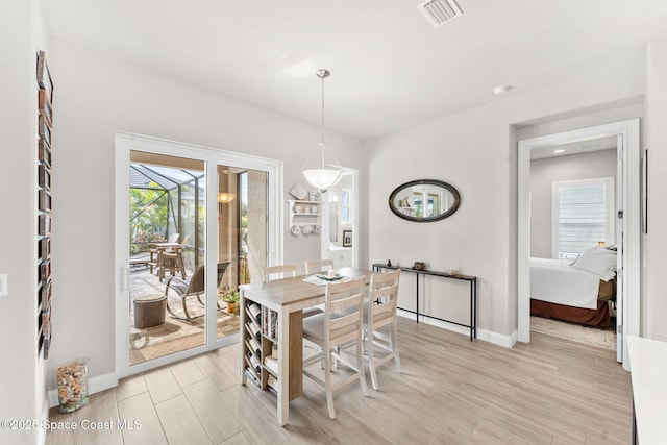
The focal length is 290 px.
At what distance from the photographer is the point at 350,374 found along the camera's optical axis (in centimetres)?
265

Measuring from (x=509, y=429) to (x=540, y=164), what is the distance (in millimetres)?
5856

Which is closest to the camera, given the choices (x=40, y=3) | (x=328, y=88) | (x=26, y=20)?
(x=26, y=20)

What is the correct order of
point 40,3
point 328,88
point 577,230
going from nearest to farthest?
point 40,3
point 328,88
point 577,230

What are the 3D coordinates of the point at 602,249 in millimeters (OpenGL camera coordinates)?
(3854, -388, -4156)

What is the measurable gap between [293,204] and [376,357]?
2075mm

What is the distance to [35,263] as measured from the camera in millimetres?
1618

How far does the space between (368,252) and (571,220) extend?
4278 mm

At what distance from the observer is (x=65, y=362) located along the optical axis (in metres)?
2.25

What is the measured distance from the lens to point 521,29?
209 cm

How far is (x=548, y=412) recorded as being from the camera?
84.8 inches

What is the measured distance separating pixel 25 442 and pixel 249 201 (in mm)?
2564

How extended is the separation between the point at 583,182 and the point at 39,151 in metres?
7.64

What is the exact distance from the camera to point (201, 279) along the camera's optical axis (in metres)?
3.08

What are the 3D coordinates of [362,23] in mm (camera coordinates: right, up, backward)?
(202, 1404, -2049)

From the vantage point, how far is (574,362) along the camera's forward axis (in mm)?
2896

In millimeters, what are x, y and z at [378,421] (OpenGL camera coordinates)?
(320, -1404, -2049)

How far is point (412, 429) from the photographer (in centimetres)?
197

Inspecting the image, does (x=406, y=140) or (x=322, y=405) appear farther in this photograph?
(x=406, y=140)

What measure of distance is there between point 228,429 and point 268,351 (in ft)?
1.82

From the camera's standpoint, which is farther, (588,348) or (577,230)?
(577,230)

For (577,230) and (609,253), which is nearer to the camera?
(609,253)

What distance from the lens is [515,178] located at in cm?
341
